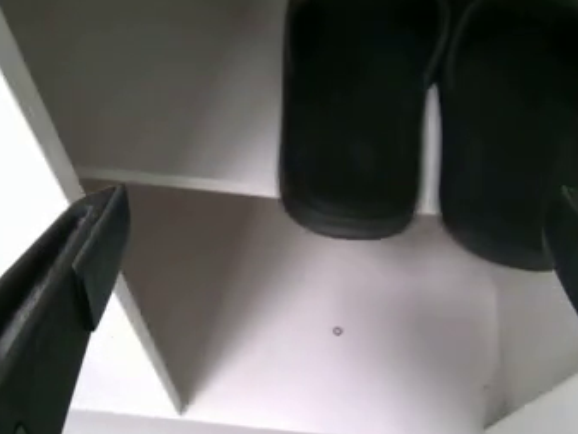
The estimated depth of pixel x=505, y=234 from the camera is 27 cm.
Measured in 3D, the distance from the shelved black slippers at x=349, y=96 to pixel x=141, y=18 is 14 cm.
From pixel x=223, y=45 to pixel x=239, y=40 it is 1 cm.
